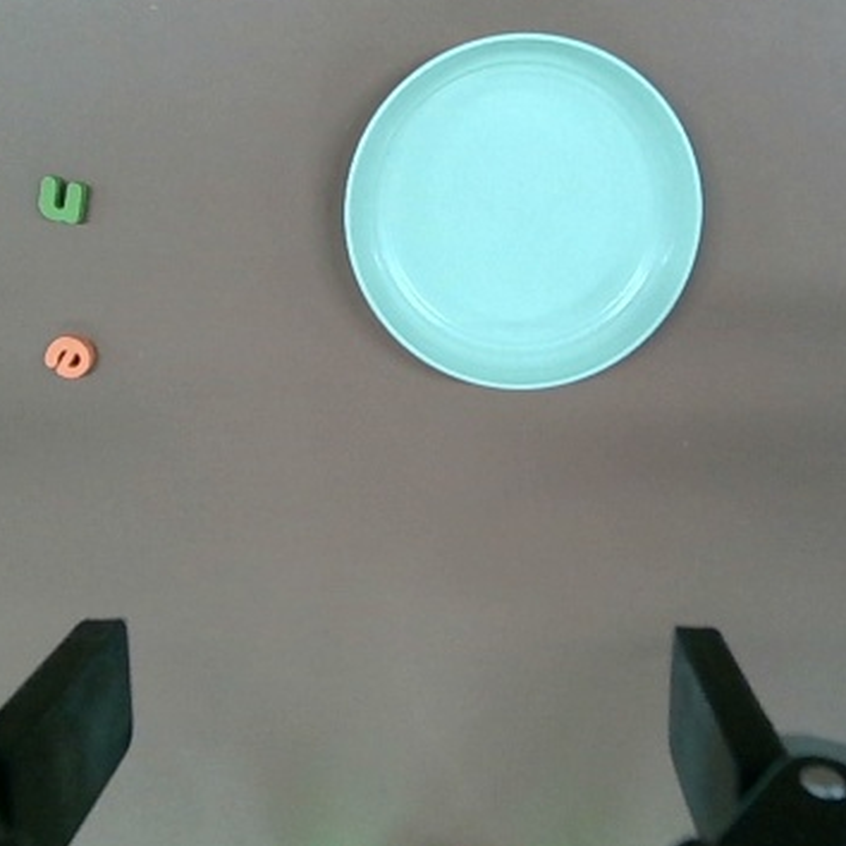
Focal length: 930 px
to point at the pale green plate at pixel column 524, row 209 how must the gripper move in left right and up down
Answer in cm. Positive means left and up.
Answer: [-4.6, 7.5]
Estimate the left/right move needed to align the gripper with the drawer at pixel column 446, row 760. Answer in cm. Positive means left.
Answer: not in this picture
